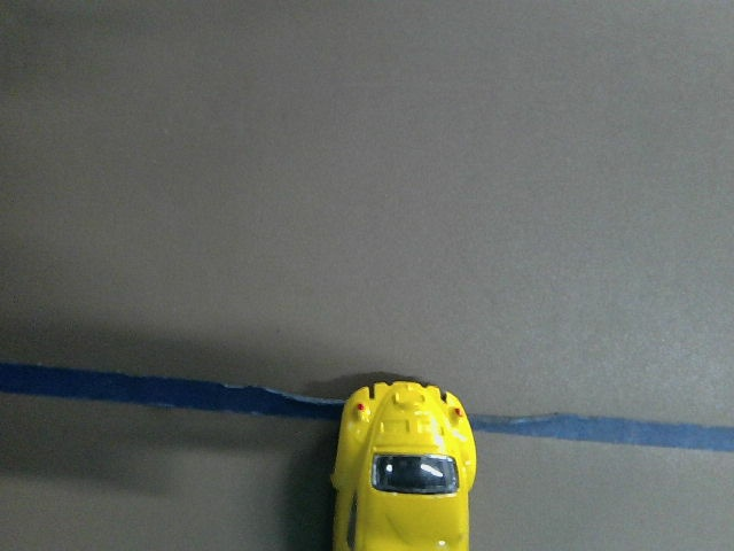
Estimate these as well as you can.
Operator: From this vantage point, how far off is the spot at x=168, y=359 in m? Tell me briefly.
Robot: The spot at x=168, y=359 sits about 0.181 m away.
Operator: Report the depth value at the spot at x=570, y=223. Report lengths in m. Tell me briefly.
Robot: About 0.196 m from the camera.
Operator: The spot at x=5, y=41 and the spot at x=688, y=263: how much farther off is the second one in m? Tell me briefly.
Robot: Just about 0.033 m.
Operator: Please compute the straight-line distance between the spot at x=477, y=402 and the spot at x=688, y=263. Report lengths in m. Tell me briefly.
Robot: Roughly 0.097 m in a straight line.
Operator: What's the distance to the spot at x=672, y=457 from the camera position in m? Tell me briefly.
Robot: Its depth is about 0.206 m.
